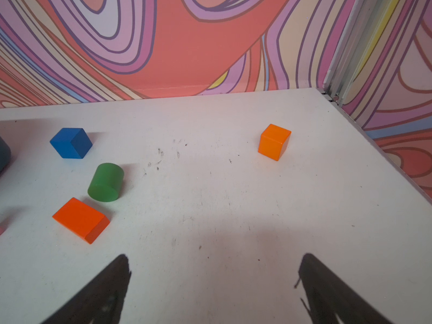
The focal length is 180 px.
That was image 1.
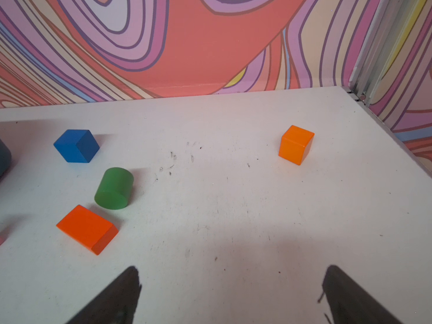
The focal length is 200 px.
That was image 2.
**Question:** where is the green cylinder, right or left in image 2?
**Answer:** left

